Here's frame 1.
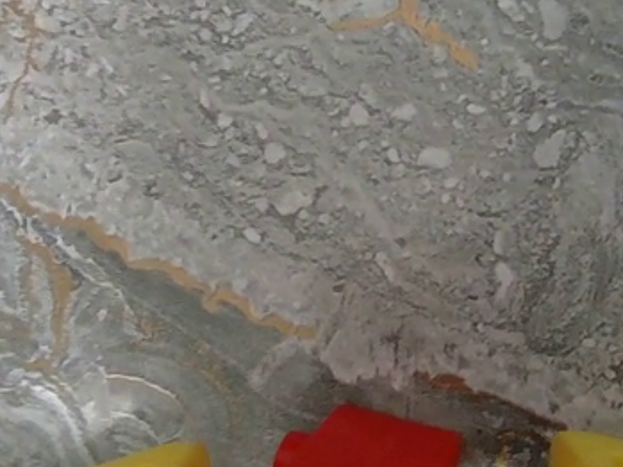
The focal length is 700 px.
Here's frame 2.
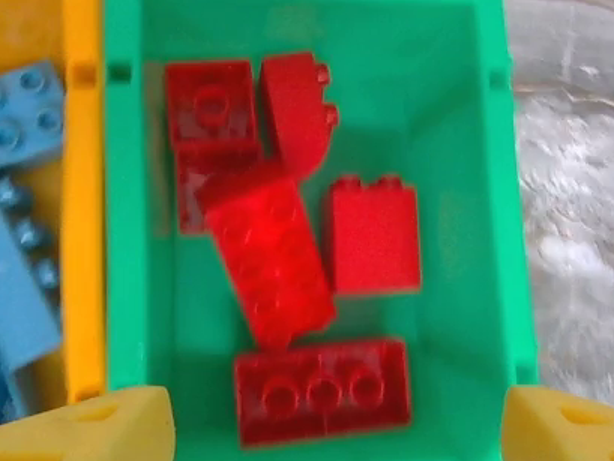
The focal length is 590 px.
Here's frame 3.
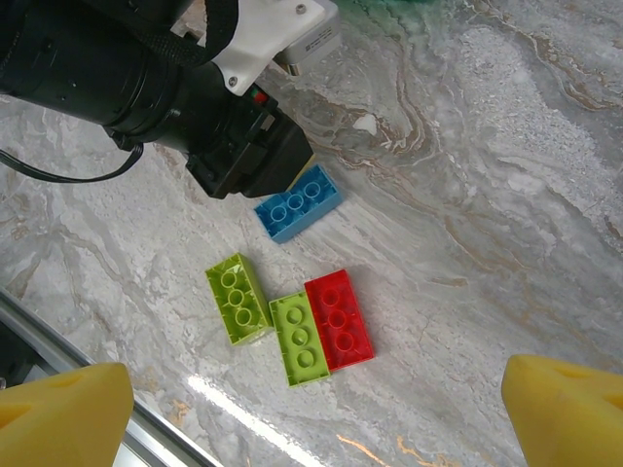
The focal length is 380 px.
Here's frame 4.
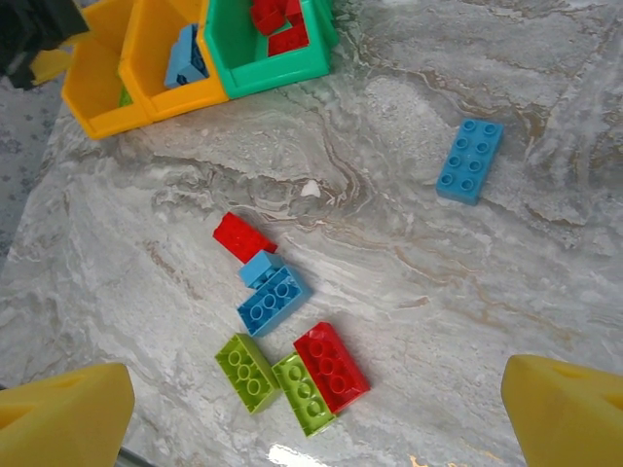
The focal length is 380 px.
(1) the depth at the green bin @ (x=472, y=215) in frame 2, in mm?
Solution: 188
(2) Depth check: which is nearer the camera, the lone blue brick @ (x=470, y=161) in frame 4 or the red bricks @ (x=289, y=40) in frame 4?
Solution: lone blue brick
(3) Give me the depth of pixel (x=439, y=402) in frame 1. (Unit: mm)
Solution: 102
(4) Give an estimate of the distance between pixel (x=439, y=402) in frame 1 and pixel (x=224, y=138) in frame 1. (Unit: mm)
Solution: 51
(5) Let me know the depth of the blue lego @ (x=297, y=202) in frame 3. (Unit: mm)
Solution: 296
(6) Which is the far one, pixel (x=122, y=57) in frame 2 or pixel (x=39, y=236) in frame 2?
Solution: pixel (x=39, y=236) in frame 2
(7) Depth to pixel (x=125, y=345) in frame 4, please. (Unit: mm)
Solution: 432
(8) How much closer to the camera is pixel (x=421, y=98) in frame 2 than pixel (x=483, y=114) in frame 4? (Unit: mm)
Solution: 96
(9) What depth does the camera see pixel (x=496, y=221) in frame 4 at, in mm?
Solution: 294
